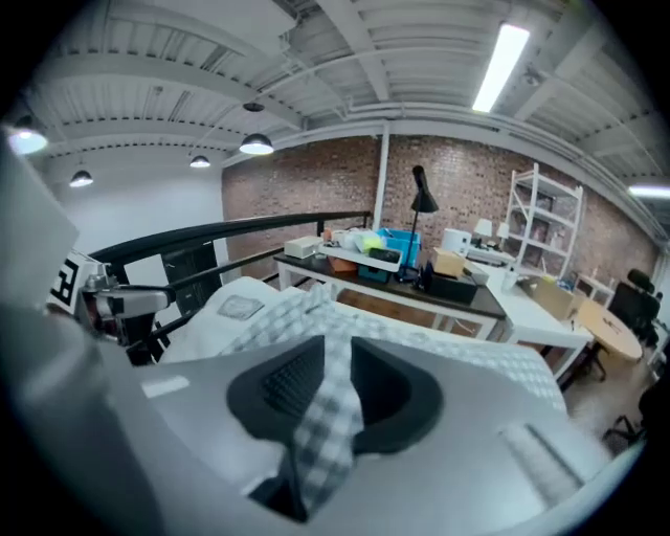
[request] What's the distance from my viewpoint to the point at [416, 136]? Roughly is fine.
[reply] About 2.1 meters
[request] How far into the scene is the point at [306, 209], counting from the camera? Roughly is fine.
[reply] About 3.4 meters
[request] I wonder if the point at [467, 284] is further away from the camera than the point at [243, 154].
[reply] No
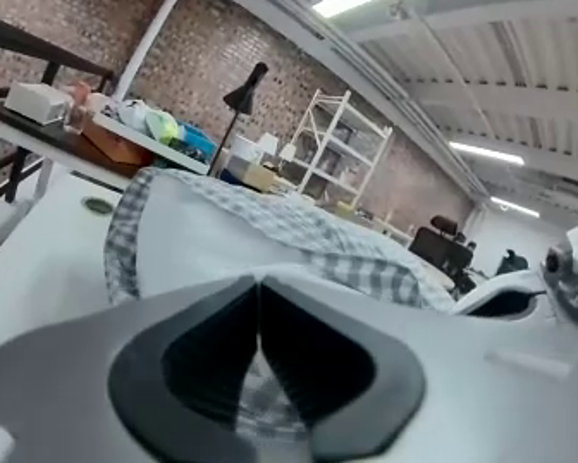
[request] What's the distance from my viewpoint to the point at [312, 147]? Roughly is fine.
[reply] About 3.5 meters
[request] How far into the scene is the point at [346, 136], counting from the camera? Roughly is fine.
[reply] About 3.7 meters
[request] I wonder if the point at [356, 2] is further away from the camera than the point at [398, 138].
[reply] No
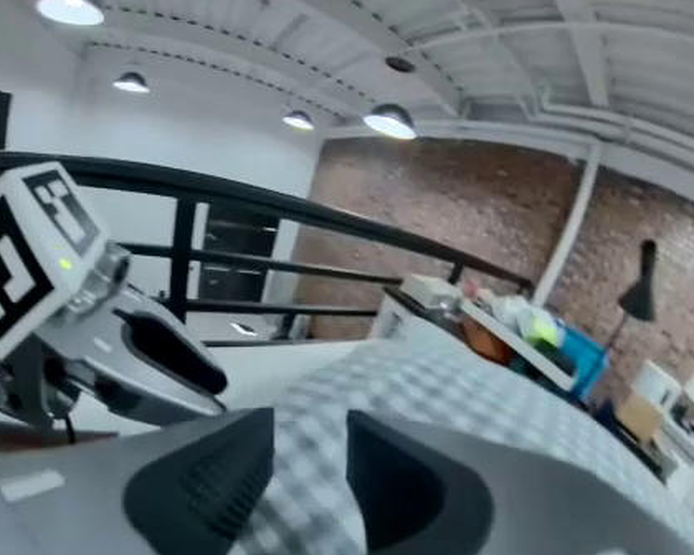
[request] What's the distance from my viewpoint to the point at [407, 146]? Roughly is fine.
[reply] About 4.0 meters
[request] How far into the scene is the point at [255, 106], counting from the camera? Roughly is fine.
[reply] About 4.8 meters
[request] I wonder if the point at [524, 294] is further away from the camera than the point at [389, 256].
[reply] No
